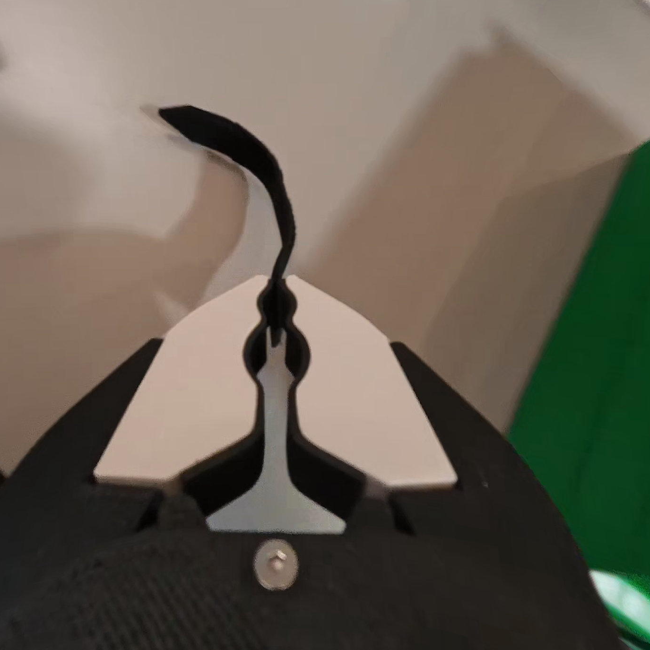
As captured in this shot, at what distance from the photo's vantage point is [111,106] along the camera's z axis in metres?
0.176

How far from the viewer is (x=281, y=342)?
0.187 meters

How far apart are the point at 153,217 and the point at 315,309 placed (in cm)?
11.5

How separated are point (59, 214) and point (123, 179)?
0.111 ft

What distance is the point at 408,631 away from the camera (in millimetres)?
49

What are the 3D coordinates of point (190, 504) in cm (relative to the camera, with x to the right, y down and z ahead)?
(-2.2, 2.8, 6.0)

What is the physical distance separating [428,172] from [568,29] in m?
0.184

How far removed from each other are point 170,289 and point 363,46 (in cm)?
19.5

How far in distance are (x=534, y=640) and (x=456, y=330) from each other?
0.181 meters

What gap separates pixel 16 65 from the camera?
6.39 inches

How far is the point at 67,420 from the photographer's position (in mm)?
70

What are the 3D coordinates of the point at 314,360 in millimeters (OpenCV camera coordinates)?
(-3, 8, 92)

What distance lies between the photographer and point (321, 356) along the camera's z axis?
0.308 feet

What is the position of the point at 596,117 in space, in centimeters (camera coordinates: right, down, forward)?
(18.8, -14.8, 28.7)

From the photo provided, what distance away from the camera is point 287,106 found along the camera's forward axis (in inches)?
8.22

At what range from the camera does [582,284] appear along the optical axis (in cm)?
24.2

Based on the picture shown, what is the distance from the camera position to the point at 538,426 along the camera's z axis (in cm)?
20.2

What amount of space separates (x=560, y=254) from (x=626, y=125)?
129 millimetres
